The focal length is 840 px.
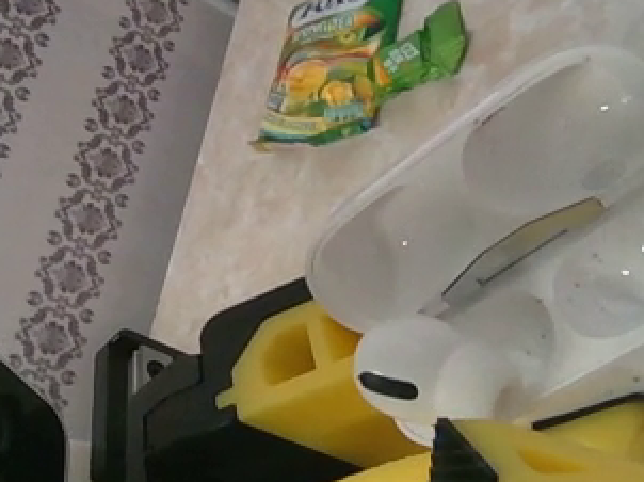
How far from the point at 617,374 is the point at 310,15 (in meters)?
0.63

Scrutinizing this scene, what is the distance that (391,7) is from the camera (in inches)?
25.45

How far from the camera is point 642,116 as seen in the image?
0.12 m

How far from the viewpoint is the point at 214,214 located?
2.518 feet

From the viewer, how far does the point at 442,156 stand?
0.12 meters

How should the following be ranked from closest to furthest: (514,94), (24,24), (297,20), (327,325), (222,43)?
(514,94) < (327,325) < (297,20) < (24,24) < (222,43)

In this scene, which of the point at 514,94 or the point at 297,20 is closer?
the point at 514,94

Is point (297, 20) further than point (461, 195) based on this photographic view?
Yes

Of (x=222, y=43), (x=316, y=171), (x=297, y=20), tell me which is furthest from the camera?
(x=222, y=43)

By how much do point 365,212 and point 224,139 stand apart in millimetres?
678

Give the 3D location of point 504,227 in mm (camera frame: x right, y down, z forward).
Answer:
(26, -2, 127)

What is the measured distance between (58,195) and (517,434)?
0.75 meters

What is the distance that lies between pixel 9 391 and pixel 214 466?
0.148 ft

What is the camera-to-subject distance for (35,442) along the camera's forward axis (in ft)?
0.45

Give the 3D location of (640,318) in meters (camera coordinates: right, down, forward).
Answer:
(0.041, 0.010, 0.118)

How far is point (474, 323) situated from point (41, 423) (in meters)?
0.07

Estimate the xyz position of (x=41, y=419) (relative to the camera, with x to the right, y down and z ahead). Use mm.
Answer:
(-48, 30, 141)

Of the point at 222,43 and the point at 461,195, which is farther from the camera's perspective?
the point at 222,43

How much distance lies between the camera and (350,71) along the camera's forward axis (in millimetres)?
635

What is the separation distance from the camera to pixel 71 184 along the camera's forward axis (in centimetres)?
79.9

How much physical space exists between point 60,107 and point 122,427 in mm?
670

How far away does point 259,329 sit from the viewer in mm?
162

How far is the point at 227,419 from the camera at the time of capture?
0.505ft
